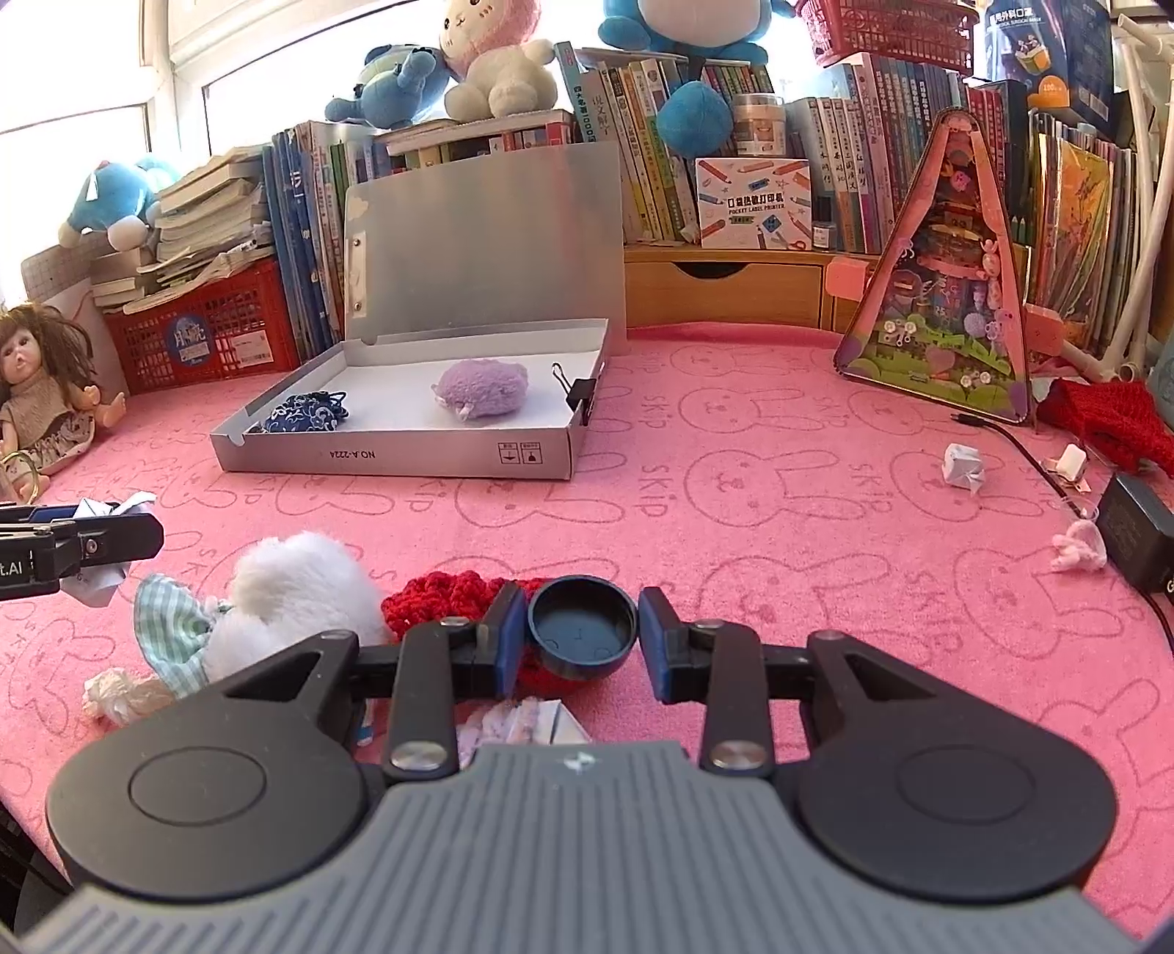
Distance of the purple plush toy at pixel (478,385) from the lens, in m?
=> 0.391 metres
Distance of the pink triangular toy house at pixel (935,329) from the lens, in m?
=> 0.367 metres
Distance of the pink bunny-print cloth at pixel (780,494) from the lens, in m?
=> 0.301 metres
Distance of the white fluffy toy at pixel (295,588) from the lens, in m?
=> 0.183 metres
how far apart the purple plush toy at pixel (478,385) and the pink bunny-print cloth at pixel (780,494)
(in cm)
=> 22.3 centimetres
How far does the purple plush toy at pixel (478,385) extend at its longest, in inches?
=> 2.7 inches
